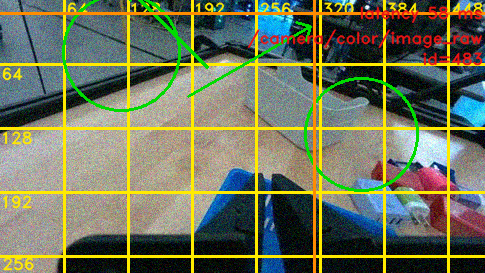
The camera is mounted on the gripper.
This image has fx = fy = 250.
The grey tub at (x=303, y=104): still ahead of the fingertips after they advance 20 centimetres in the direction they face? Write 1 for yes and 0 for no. 1
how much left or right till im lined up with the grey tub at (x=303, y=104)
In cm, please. right: 7.9
